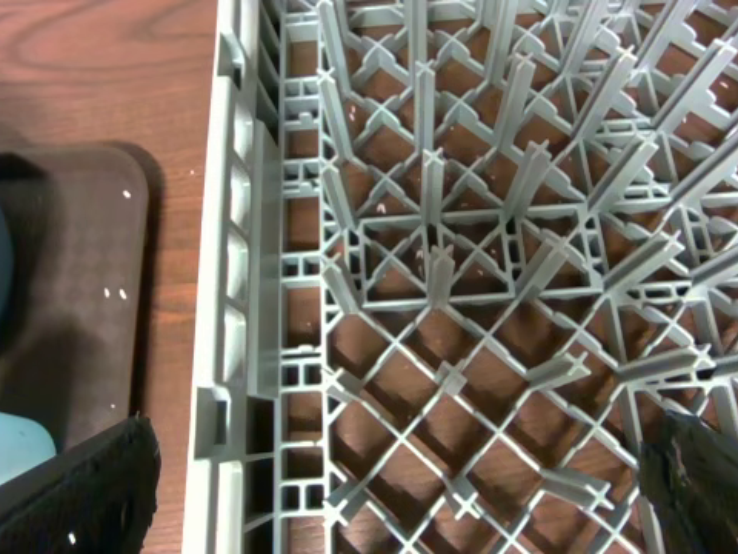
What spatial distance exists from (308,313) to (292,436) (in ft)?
0.24

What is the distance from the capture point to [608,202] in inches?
11.61

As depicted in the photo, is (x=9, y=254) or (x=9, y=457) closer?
(x=9, y=457)

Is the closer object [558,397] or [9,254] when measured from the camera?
[558,397]

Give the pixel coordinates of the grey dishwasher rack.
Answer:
[429,262]

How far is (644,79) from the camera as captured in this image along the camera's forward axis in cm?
33.0

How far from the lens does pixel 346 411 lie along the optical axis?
300 millimetres

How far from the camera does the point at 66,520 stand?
0.07 m

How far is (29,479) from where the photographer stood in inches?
2.77

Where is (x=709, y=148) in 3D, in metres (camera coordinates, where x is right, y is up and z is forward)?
(0.217, 0.082, 0.304)

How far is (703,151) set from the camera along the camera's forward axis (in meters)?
0.31

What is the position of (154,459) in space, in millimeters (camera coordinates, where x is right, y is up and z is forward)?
(-41, -35, 97)

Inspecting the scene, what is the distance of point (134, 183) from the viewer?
0.36m

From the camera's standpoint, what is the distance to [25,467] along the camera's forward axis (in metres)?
0.28

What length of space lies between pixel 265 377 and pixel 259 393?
0.048 feet

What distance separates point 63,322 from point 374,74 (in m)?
0.27

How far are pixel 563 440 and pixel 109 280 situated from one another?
0.31 meters

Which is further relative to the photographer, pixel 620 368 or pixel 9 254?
pixel 9 254
